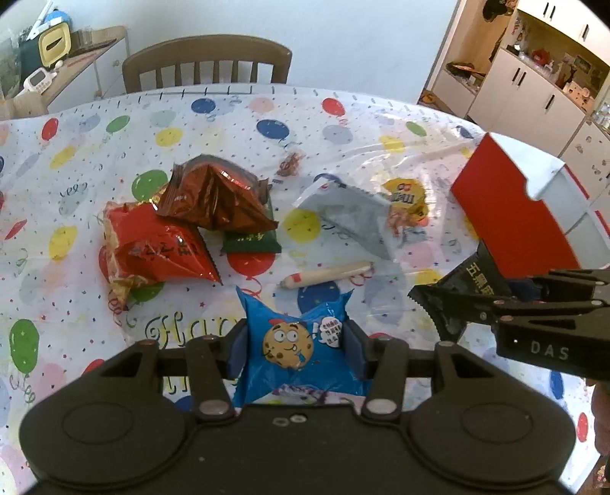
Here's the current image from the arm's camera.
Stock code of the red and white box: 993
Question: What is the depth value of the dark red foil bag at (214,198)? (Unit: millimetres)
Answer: ~208 mm

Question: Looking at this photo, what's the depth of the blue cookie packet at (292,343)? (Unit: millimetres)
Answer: ~131 mm

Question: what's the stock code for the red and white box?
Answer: 993

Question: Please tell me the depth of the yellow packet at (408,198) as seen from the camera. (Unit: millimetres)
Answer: ~279 mm

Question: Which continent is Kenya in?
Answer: Africa

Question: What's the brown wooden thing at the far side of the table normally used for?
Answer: It's a chair, used for sitting on.

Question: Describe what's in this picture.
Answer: A black gripper holds a small blue snack packet over a table with a balloon-print cloth, where other snack wrappers and a red and white box are lying, with a wooden chair and white cabinets behind.

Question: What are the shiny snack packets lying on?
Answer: A balloon-print tablecloth

